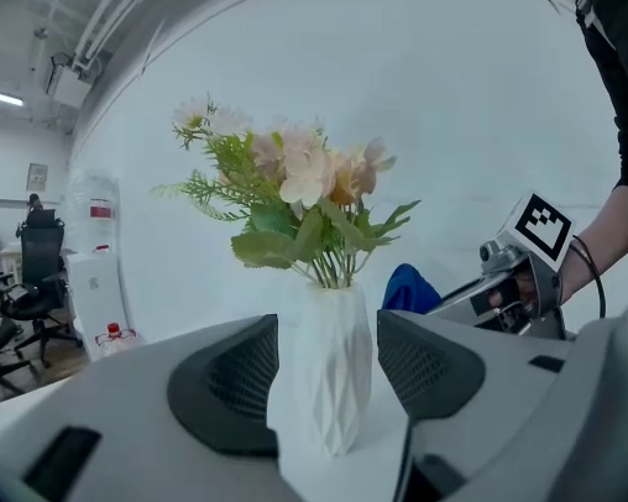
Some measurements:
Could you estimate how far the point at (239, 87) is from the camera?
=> 45.7 cm
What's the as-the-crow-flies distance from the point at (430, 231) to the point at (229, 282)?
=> 55.2 cm
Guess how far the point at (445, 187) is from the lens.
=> 33.3 cm
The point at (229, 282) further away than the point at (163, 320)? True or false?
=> false
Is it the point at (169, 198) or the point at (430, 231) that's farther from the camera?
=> the point at (169, 198)
